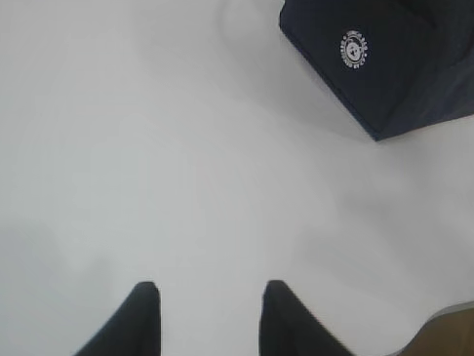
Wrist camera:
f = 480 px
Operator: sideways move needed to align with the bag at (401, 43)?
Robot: Right: 6.1 inches.
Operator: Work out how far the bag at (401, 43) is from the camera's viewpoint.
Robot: ~15.2 inches.
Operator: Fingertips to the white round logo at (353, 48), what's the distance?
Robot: ~14.9 inches.
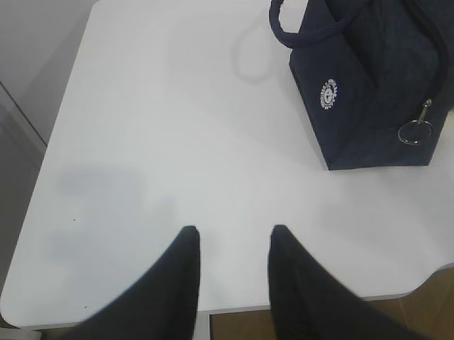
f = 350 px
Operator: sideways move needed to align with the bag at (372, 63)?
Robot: Right: 5.0 inches.
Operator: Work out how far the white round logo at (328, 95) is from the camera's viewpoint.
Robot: ~15.6 inches.
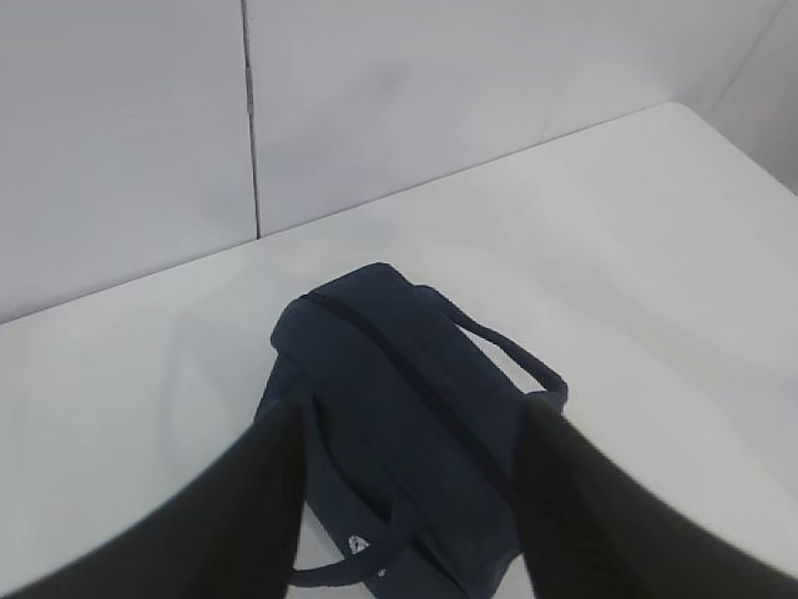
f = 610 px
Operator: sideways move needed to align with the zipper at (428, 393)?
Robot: Right: 0.6 inches.
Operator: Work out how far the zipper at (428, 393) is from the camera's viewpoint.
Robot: ~14.7 inches.
